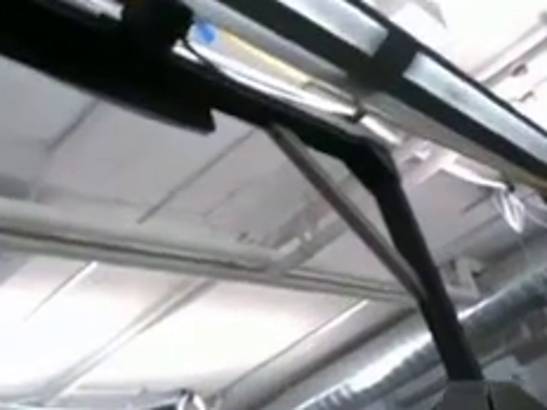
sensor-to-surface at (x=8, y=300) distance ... 11.8 feet
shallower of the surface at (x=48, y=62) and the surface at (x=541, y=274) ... the surface at (x=48, y=62)
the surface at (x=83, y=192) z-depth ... 10.4 feet
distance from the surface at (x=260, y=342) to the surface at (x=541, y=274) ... 6.2 feet
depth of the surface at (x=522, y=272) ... 16.0 feet
